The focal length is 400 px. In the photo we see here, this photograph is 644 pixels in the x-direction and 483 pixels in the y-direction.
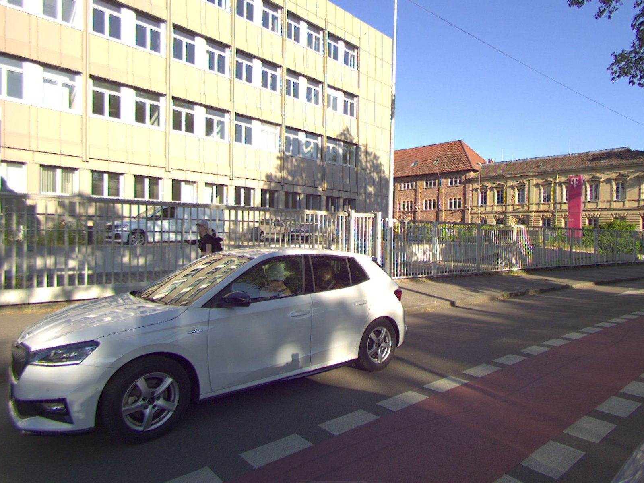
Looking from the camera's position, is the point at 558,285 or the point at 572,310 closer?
the point at 572,310

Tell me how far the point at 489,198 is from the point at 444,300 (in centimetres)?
5396

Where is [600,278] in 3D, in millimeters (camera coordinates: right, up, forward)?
(10507, -1359, 14643)

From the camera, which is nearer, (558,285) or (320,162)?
(558,285)

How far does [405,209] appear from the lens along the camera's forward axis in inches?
2706

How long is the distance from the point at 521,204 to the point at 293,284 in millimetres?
57982

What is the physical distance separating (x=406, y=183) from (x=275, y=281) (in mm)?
67167

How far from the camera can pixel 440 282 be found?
12187 mm

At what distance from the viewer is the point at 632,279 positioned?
15.9 m

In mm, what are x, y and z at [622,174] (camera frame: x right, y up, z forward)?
(35759, 7728, 45920)

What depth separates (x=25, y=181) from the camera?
2184 centimetres

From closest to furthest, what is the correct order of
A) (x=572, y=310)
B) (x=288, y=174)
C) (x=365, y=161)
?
(x=572, y=310), (x=288, y=174), (x=365, y=161)

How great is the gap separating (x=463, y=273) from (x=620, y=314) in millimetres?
6334

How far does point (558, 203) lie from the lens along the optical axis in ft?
168

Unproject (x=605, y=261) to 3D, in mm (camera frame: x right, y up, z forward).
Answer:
(15201, -1040, 20771)

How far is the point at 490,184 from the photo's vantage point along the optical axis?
5789cm

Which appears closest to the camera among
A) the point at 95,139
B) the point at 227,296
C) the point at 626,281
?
the point at 227,296

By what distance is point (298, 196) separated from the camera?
3460cm

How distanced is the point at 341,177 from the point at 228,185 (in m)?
12.1

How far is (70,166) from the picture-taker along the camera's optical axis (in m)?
23.2

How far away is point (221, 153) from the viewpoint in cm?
2933

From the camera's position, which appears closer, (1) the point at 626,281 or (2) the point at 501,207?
(1) the point at 626,281

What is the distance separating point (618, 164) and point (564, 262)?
3748 cm
